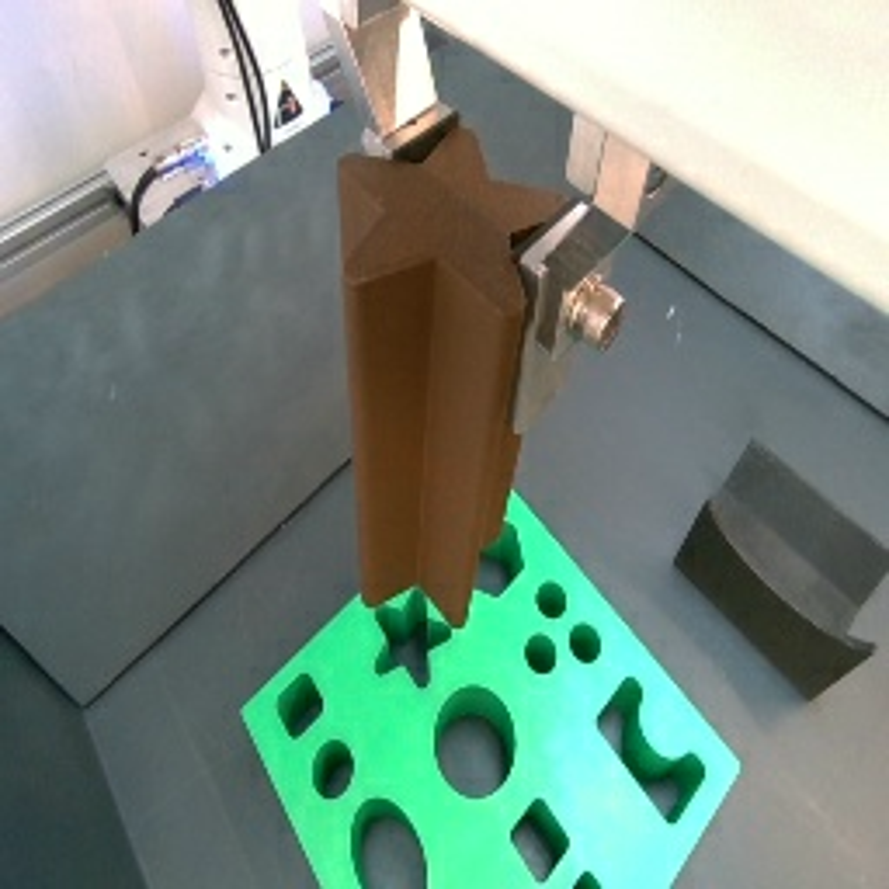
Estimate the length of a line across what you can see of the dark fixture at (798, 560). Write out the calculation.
Physical size: about 11.6 cm
Edge pixels: (733, 625), (844, 515)
Size in the image = sqrt((844 - 733)^2 + (625 - 515)^2) = 156 px
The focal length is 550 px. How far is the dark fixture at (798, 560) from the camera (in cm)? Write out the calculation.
Depth = focal length * physical size / size in the image = 550 * 11.6 / 156 = 40.9 cm
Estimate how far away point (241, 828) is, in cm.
37.4
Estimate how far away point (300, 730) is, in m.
0.396
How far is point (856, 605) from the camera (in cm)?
41.9
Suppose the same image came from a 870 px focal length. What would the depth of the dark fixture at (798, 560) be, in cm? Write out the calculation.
Depth = focal length * physical size / size in the image = 870 * 11.6 / 156 = 64.7 cm
